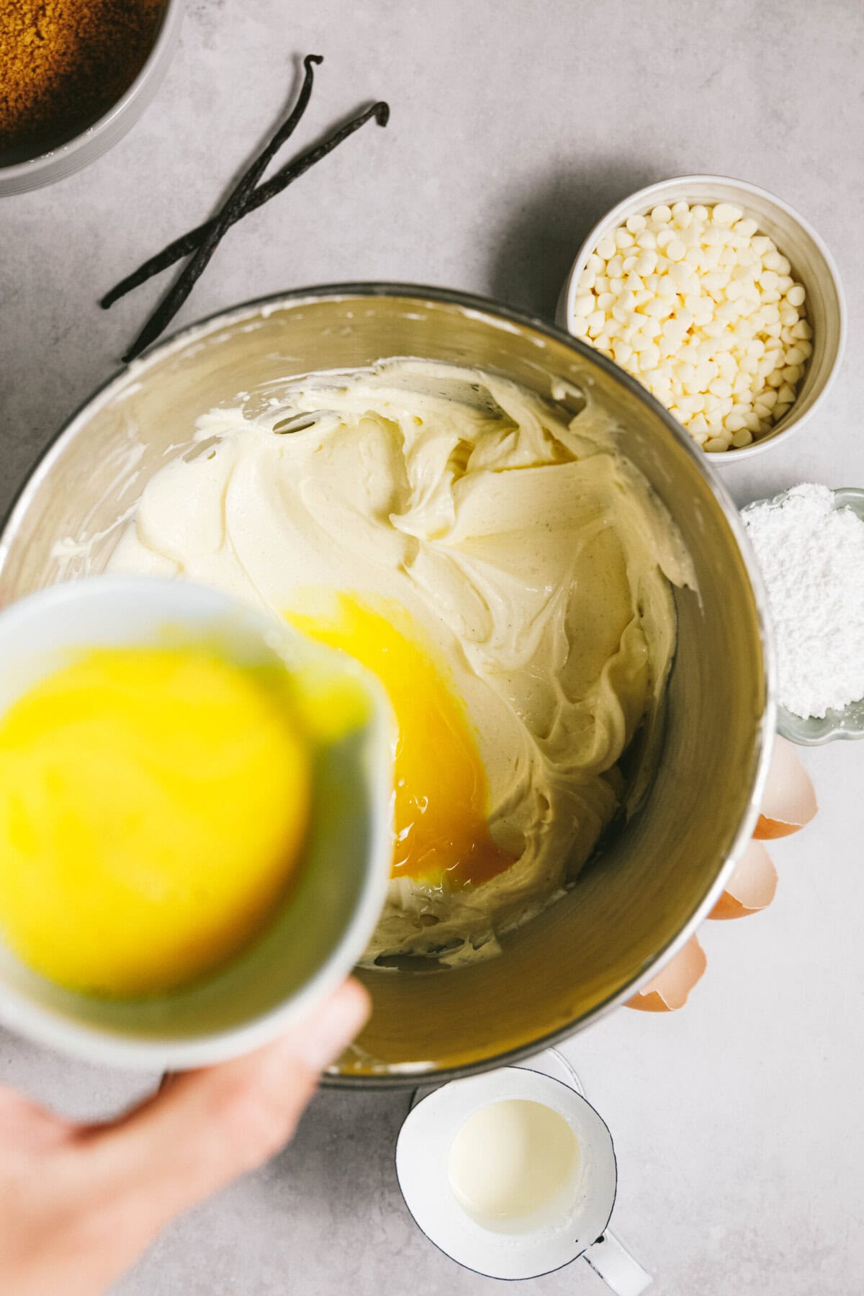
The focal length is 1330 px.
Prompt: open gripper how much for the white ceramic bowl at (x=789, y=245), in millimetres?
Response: about 107 millimetres

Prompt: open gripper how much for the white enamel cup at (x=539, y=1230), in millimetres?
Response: about 85 millimetres

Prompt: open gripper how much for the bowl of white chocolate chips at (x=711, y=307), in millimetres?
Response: about 116 millimetres

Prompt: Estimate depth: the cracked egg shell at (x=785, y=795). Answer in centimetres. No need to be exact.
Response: about 55 centimetres

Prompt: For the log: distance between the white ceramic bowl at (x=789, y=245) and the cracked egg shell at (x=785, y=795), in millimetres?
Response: about 227 millimetres

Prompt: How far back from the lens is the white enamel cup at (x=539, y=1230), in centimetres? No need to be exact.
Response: about 55 centimetres

